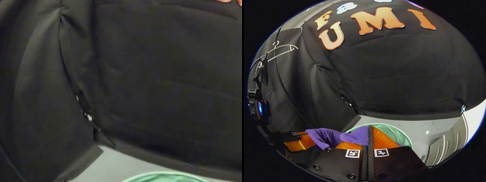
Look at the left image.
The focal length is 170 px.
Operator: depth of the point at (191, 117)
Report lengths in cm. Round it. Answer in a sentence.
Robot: The point at (191, 117) sits about 66 centimeters away.
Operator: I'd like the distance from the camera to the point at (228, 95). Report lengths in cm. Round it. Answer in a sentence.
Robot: The camera is 56 centimeters from the point at (228, 95).
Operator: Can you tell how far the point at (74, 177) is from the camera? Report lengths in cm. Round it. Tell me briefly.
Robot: About 69 centimeters from the camera.
